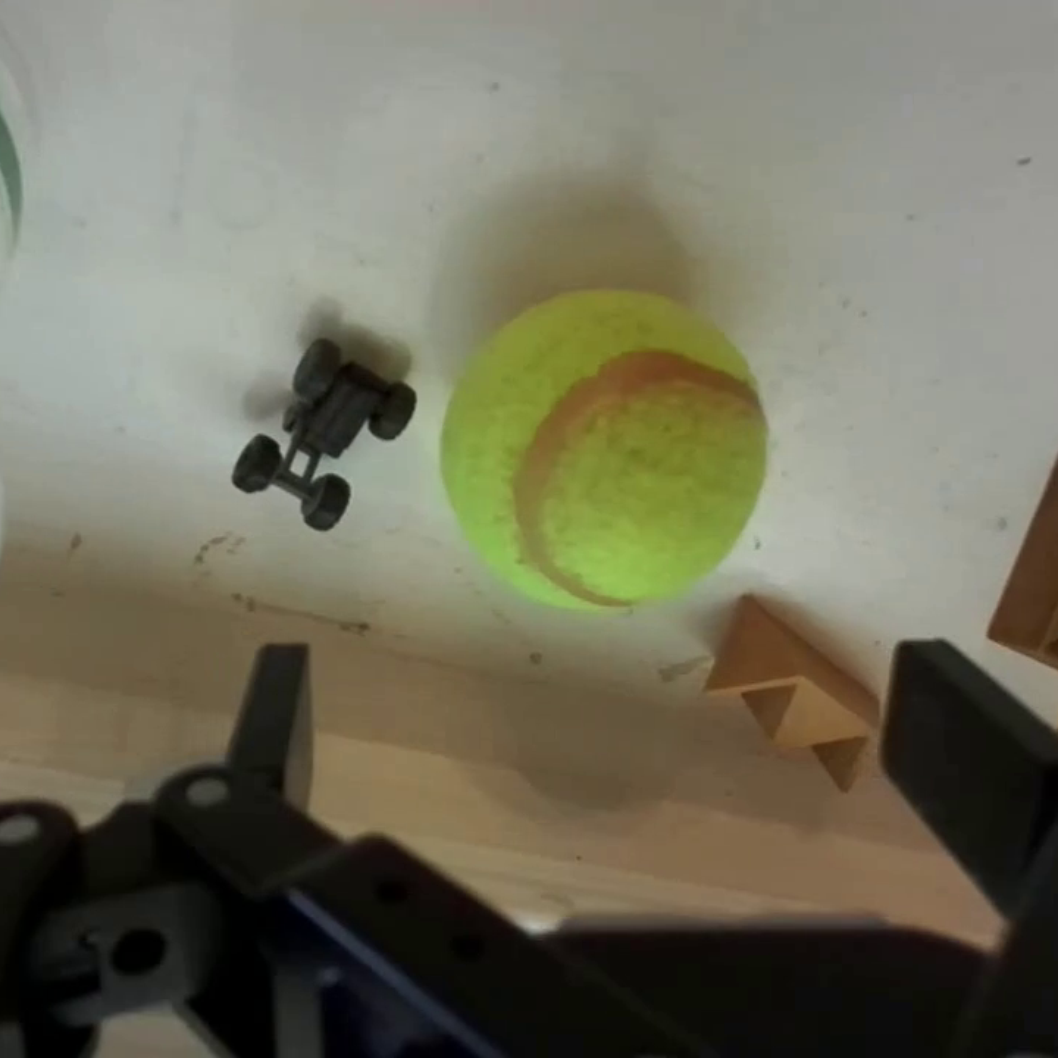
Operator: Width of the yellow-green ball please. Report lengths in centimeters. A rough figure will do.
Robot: roughly 6 cm
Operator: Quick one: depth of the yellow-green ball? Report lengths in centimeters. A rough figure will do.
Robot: roughly 18 cm
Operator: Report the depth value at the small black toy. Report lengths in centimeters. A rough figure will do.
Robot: roughly 23 cm
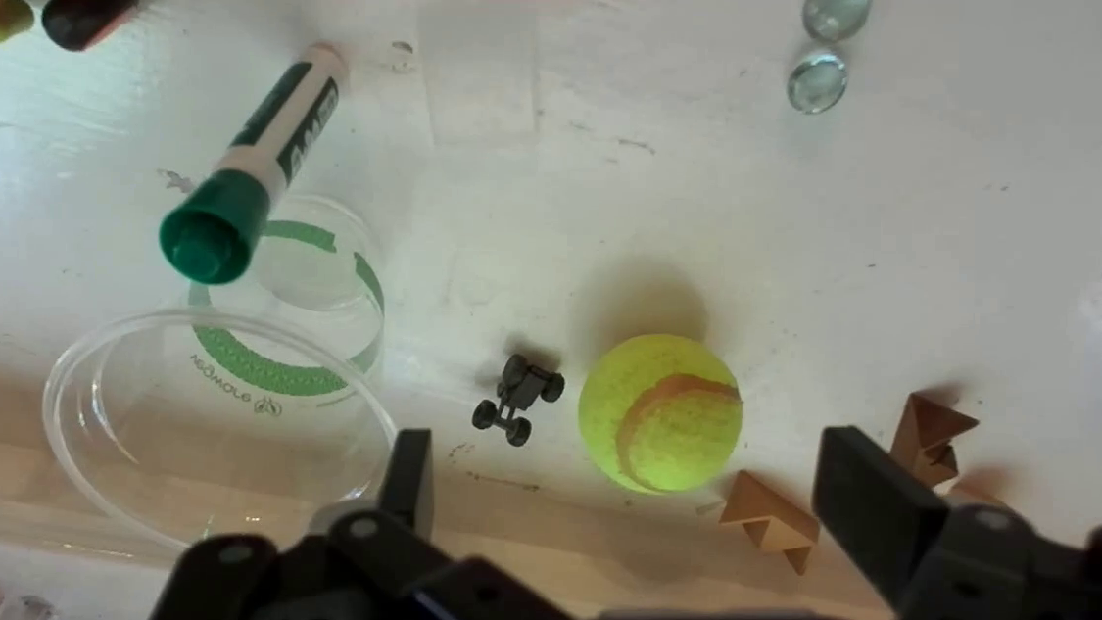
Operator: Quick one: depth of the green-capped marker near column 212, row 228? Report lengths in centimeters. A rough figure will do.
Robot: roughly 14 cm
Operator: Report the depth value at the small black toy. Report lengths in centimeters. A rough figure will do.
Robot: roughly 30 cm
